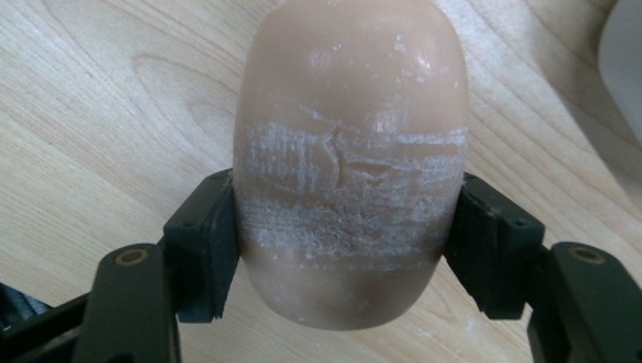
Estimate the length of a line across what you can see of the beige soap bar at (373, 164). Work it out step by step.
Real span ≈ 5.2 cm
Edges: (233, 164), (464, 164)
Span in pixels = 464 - 233 = 231 px
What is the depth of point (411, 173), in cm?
6.9
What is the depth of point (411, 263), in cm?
7.8
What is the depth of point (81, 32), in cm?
10.1
